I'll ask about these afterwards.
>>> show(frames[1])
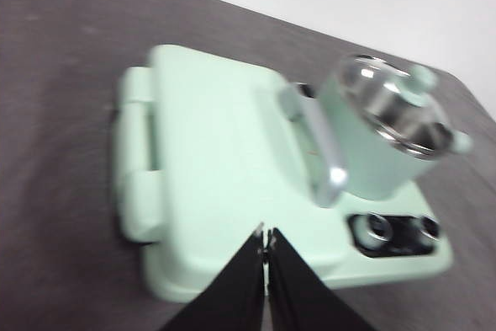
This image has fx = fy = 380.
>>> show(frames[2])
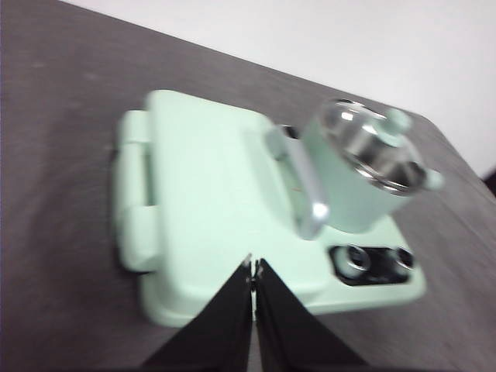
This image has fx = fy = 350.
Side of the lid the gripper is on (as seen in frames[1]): left
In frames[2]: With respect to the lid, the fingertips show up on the left side of the frame.
